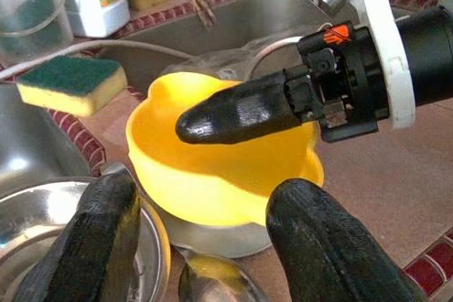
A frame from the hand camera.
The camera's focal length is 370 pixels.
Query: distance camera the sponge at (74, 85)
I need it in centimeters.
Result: around 37.2 centimeters
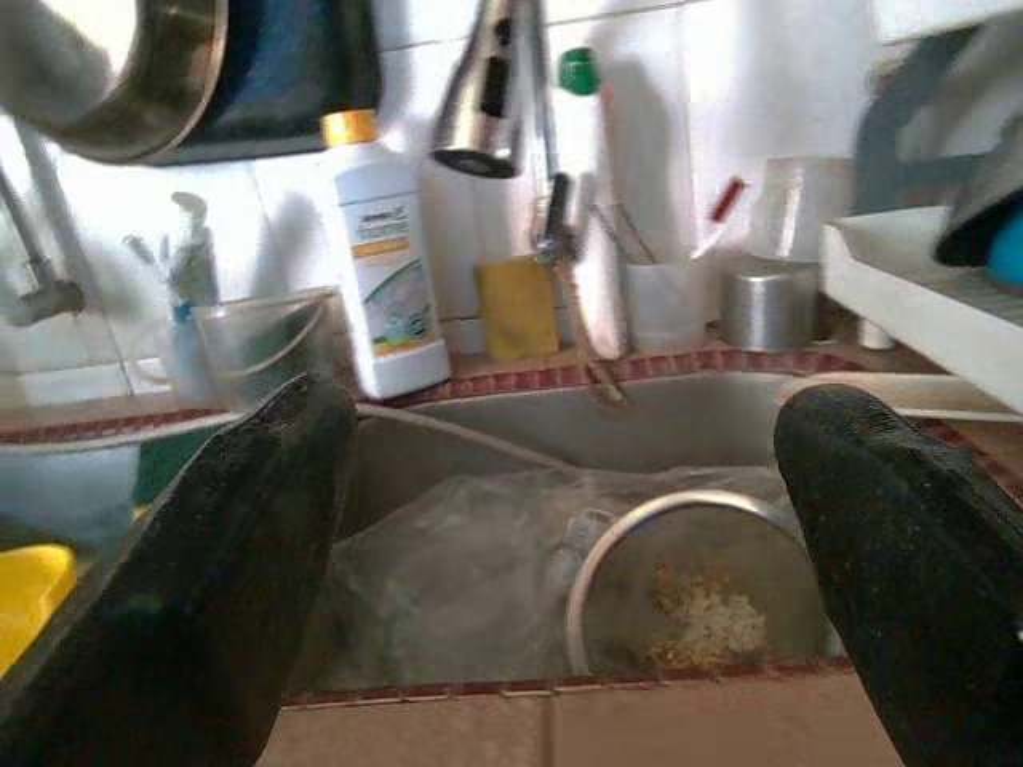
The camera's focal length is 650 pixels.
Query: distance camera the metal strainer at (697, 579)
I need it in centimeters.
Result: around 46.9 centimeters
